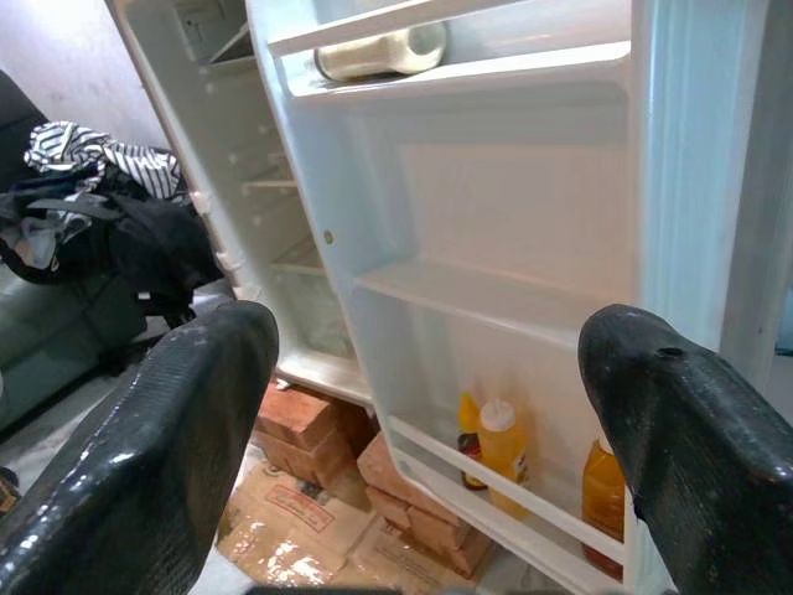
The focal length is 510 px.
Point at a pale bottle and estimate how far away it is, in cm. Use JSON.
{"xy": [379, 51], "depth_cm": 37.3}
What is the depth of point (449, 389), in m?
0.655
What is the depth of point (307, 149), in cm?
50.1
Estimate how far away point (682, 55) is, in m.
0.237
